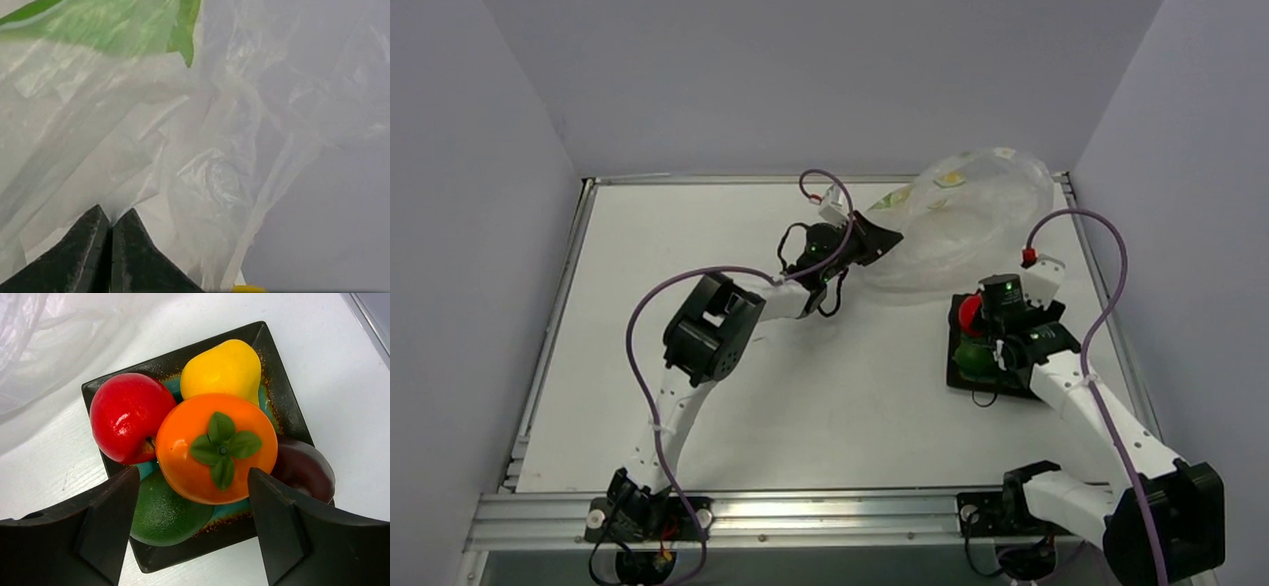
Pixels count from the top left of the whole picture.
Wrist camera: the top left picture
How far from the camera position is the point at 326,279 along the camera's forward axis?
2.025 feet

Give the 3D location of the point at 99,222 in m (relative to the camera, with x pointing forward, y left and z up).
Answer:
(0.124, 0.024, -0.019)

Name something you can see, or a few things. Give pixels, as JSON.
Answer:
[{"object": "plastic bag", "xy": [112, 74]}]

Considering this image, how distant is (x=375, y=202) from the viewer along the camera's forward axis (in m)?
0.589

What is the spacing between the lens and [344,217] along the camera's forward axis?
0.600 metres

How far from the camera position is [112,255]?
0.101 metres

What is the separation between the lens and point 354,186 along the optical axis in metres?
0.589

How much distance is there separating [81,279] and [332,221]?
55.1 cm

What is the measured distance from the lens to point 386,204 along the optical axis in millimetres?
586

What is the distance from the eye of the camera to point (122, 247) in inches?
4.12

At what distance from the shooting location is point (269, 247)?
62.9 cm

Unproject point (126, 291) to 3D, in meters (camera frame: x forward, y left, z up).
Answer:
(0.082, 0.012, -0.024)
